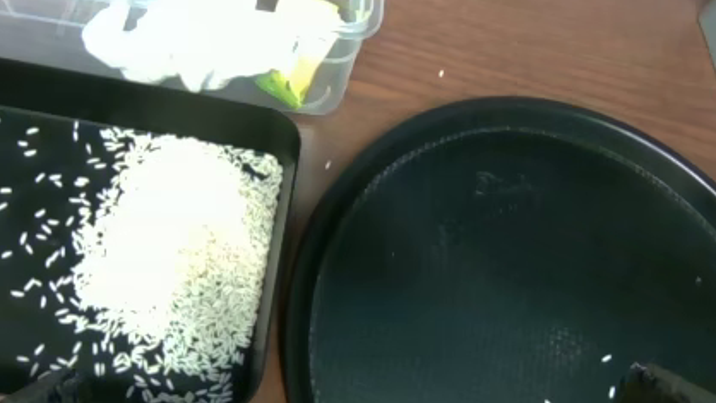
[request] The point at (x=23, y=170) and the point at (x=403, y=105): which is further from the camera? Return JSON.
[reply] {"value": "point at (x=403, y=105)"}
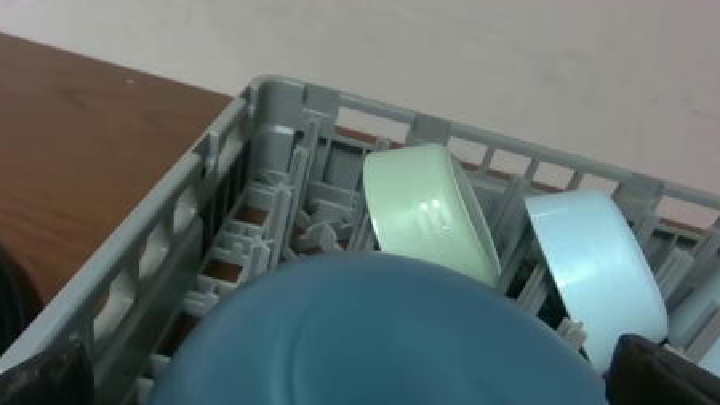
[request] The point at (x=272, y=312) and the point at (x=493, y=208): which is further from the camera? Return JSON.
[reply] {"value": "point at (x=493, y=208)"}
